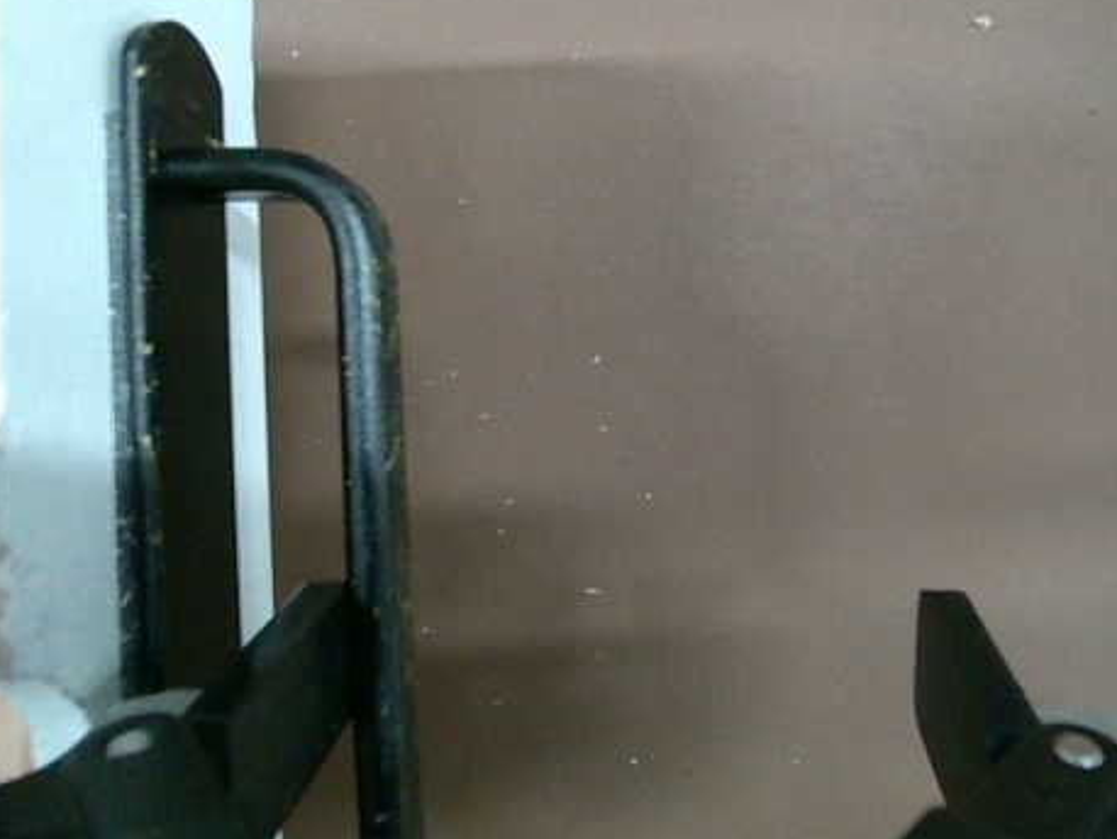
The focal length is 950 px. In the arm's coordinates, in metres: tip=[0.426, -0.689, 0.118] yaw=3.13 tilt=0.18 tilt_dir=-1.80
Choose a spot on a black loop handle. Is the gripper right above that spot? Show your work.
Black loop handle: at (364, 471)
Spot straight below the gripper: (652, 525)
Offset right in the image ≈ -0.040 m
Offset up in the image ≈ 0.034 m
Image right, in the arm's axes = (cos(yaw), sin(yaw)) = (cos(3.13), sin(3.13)) = (-1.000, 0.012)
Image up, in the arm's axes = (-sin(yaw), cos(yaw)) = (-0.012, -1.000)
Move = offset right * image right + offset up * image up = -0.040 * (-1.000, 0.012) + 0.034 * (-0.012, -1.000) = (0.040, -0.034) m
Target = tip + move = (0.426, -0.689) + (0.040, -0.034) = (0.466, -0.723) m
Distance to move = sqrt(0.040^2 + (-0.034)^2) = 0.052 m
Lined up (within 0.02 m)? 0.052 >= 0.02, so no
